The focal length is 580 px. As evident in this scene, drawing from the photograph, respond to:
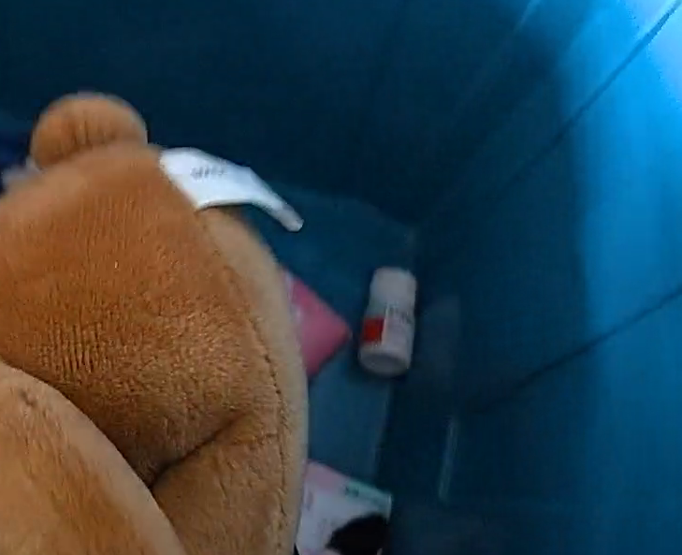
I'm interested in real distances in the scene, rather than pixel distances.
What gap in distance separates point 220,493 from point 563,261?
16.3cm

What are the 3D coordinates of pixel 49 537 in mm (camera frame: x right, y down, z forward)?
(-33, 30, 55)

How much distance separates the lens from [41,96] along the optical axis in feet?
0.969

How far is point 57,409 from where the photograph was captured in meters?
0.064

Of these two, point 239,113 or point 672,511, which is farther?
point 239,113

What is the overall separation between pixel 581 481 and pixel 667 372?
0.134ft

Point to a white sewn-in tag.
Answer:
[224, 182]

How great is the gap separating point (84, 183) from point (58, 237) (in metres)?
0.012

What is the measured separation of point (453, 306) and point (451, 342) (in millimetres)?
19

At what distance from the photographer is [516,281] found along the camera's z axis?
0.229 metres

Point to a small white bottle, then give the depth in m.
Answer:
[389,318], 0.296 m

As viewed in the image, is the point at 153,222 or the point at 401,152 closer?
the point at 153,222

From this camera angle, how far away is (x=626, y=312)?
16.0 cm

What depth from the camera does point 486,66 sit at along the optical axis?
260 mm

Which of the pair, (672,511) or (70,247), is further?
(672,511)

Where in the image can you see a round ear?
(91, 125)

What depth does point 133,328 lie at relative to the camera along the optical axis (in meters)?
0.075

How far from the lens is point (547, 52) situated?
0.240 meters

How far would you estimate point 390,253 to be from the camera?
336 millimetres

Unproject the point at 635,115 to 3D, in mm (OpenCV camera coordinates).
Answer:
(105, -60, 178)
